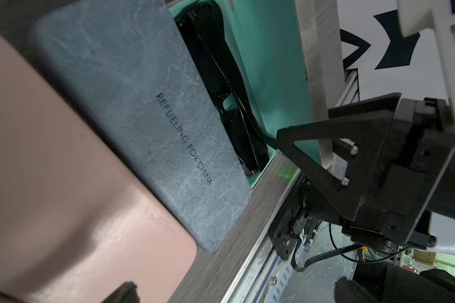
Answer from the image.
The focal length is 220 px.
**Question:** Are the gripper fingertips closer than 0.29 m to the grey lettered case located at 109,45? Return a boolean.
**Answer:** true

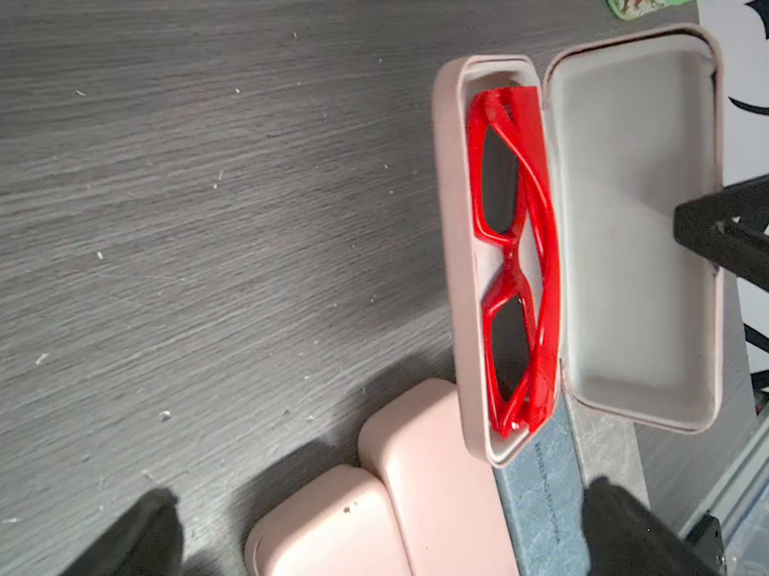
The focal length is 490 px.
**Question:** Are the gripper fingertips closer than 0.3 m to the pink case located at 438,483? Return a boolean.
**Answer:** true

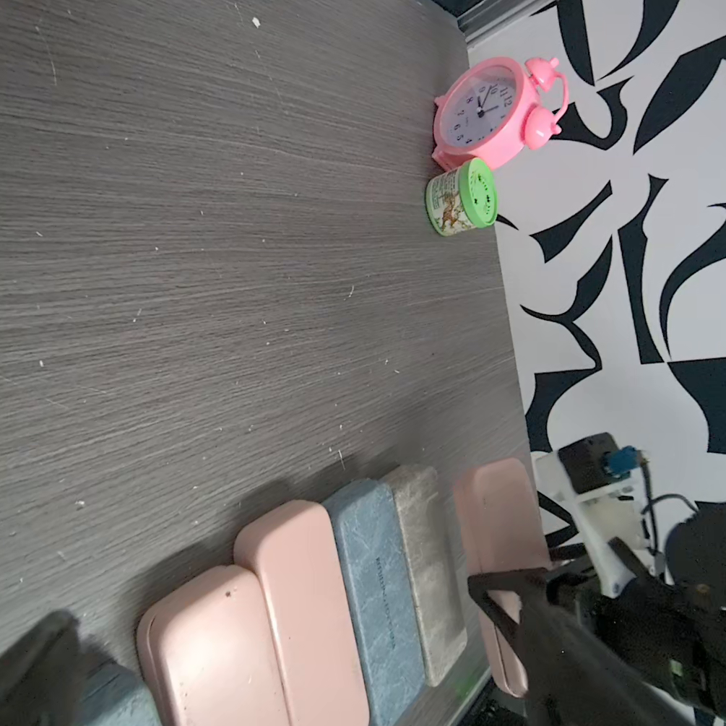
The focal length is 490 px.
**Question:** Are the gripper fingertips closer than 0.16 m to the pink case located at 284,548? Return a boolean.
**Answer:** false

